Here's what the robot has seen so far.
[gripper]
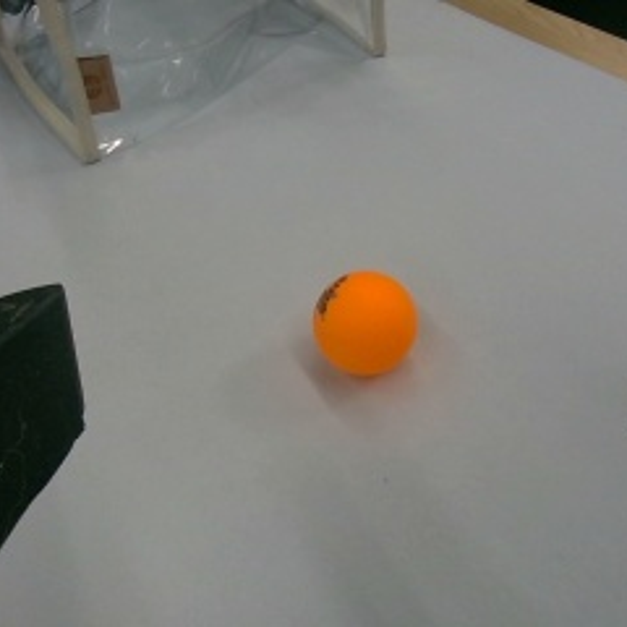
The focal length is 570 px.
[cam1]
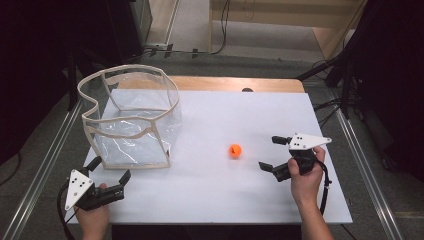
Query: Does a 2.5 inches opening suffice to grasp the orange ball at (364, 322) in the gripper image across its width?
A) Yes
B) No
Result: A
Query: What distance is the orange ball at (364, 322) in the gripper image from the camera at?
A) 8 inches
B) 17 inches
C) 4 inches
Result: A
